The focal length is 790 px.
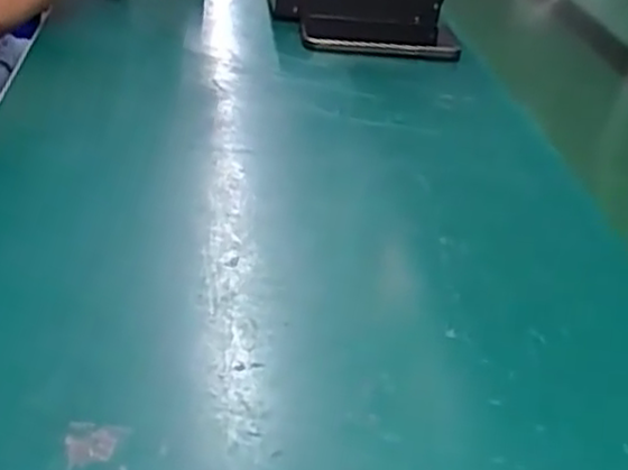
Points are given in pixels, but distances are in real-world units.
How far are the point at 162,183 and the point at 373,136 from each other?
0.178 metres

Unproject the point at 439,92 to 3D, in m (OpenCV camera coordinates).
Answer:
(0.112, -0.128, 0.703)

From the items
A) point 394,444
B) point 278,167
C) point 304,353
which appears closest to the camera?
point 394,444

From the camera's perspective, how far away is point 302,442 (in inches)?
14.00

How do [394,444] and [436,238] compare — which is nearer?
[394,444]

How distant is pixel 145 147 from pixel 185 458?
0.315 m

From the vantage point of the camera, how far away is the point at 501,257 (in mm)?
489

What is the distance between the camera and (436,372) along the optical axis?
1.325 ft

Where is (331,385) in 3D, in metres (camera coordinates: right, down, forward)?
(0.009, 0.073, 0.386)

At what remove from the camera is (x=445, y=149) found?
0.616 metres

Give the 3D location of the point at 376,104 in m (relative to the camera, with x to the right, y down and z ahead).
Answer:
(0.054, -0.113, 0.682)

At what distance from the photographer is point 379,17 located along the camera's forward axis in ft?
2.742

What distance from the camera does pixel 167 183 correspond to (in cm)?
55.6

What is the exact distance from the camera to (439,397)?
0.387 m

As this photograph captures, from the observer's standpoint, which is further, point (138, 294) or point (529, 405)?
point (138, 294)

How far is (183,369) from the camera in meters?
0.389

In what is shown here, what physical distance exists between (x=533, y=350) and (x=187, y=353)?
7.18 inches

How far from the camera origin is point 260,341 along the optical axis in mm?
411

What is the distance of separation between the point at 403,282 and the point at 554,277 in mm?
93

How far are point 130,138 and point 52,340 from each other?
0.255 metres

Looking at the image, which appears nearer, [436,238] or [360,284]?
[360,284]

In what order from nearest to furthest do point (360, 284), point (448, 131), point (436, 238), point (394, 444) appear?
1. point (394, 444)
2. point (360, 284)
3. point (436, 238)
4. point (448, 131)

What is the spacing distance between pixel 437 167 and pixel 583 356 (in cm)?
21.2
